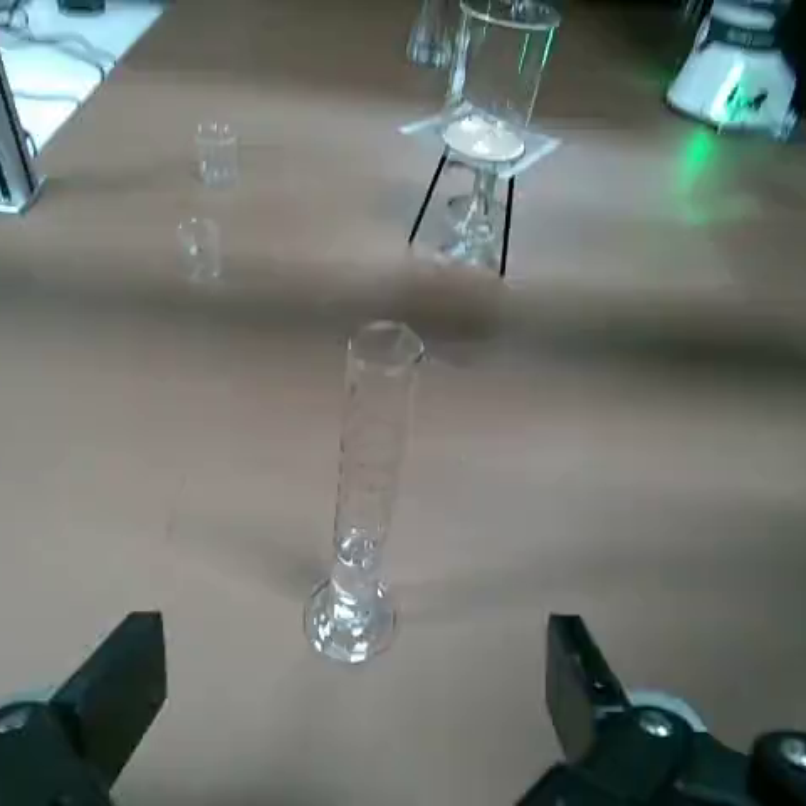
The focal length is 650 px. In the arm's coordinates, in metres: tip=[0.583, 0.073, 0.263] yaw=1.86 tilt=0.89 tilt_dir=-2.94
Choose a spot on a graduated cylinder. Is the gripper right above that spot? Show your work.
Graduated cylinder: pixel (365, 487)
Spot straight below the gripper: below the picture
Offset right in the picture ≈ 0.002 m
Offset up in the picture ≈ 0.127 m
Picture right, in the arm's axes = (cos(yaw), sin(yaw)) = (cos(1.86), sin(1.86)) = (-0.285, 0.958)
Picture up, in the arm's axes = (-sin(yaw), cos(yaw)) = (-0.958, -0.285)
Move = offset right × picture right + offset up × picture up = 0.002 × (-0.285, 0.958) + 0.127 × (-0.958, -0.285) = (-0.122, -0.034) m
New position = tip + move = (0.583, 0.073) + (-0.122, -0.034) = (0.461, 0.039) m
Distance to move = √((-0.122)² + (-0.034)²) = 0.127 m
Lined up (within 0.02 m)? 0.127 ≥ 0.02, so no
